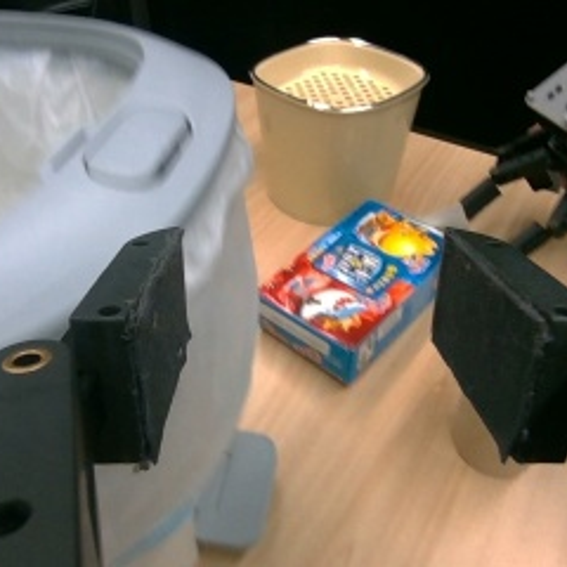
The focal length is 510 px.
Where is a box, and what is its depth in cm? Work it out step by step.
Pixel: (350, 291)
Endpoints: (314, 243), (403, 332)
Size in pixels = √((403 − 314)² + (332 − 243)²) = 126 px
True size ≈ 10.1 cm
Depth = focal length × true size ÷ size in pixels = 510 × 10.1 ÷ 126 = 40.9 cm
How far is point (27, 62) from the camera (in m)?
0.22
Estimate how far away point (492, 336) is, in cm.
8.7
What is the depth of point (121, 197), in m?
0.13
